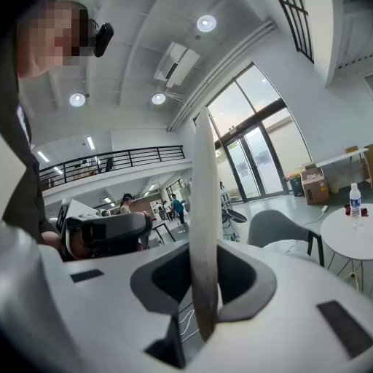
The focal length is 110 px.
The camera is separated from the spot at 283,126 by 2.13m.
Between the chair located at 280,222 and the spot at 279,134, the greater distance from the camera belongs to the spot at 279,134.
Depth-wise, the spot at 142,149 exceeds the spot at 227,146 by 0.78m.
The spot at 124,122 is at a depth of 4.49m.
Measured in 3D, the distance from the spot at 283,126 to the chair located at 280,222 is 3.21m.
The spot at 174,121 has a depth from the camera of 4.95m.
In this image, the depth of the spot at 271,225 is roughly 0.64m.
